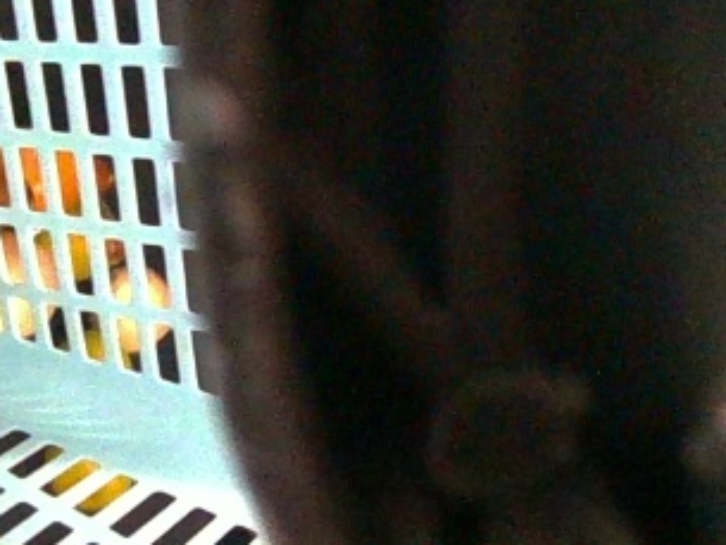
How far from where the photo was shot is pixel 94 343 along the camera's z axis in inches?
12.51

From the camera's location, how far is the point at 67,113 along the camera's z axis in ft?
0.939

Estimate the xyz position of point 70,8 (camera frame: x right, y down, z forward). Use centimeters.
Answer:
(-8.2, -7.4, 26.4)

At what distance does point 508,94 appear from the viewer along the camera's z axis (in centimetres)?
7.3

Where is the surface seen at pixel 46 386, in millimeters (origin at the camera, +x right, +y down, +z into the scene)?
(-104, 38, 309)

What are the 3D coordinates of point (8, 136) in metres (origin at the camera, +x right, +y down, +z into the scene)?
(-0.108, -0.041, 0.287)

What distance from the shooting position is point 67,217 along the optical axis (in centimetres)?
28.6

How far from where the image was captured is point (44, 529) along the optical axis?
0.885 ft

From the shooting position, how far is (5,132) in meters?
0.286

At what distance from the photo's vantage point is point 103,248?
28.5 cm

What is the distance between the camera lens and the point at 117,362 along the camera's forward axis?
296 millimetres

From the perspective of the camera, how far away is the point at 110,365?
298mm
